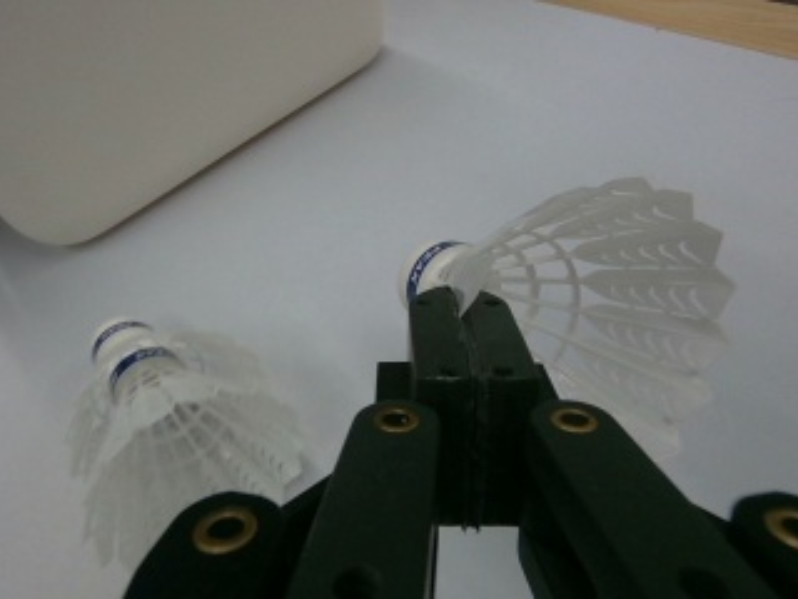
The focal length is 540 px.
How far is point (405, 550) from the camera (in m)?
0.052
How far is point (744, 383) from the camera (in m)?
0.177
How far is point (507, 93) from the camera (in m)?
0.301
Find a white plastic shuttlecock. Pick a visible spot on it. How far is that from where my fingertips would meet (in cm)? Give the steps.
Where the fingertips would meet: at (451, 330), depth ≈ 11.2 cm
White plastic shuttlecock: at (183, 433), depth ≈ 18.3 cm
Ahead = object depth - fingertip depth = 18.3 - 11.2 = 7.1 cm
Right of the fingertips ≈ -8.5 cm
Down from the fingertips ≈ 3.9 cm
Distance = √(ahead² + right² + down²) = √(7.1² + (-8.5)² + 3.9²) = 11.7 cm
